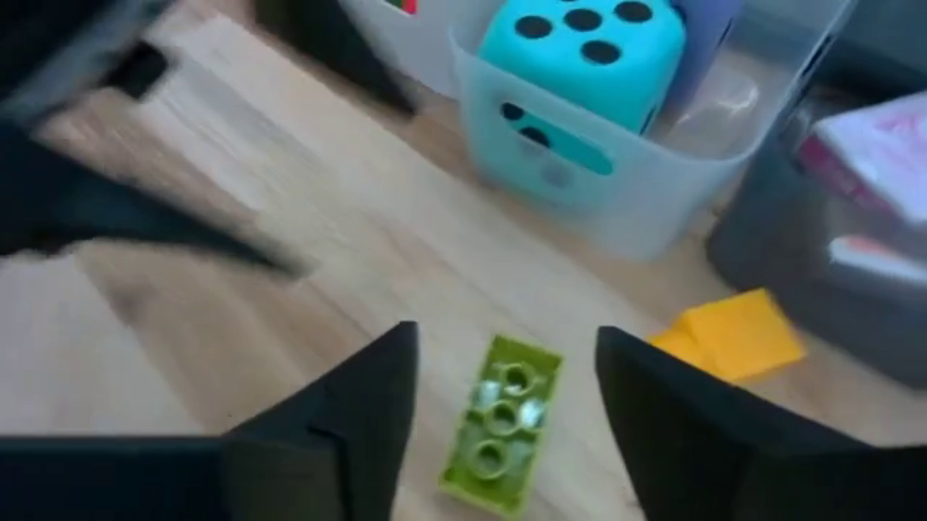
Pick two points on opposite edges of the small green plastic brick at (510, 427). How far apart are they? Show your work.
Actual size ≈ 3.0 cm
Edges: (465, 411), (541, 438)
Size in the image = √((541 − 465)² + (438 − 411)²) = 81 px
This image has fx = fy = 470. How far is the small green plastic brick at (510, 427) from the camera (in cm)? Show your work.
Distance = focal length × actual size / size in the image = 470 × 3.0 / 81 = 17.4 cm
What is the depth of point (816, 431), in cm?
6.1
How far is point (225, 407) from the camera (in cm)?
20.6
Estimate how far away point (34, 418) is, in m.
0.203
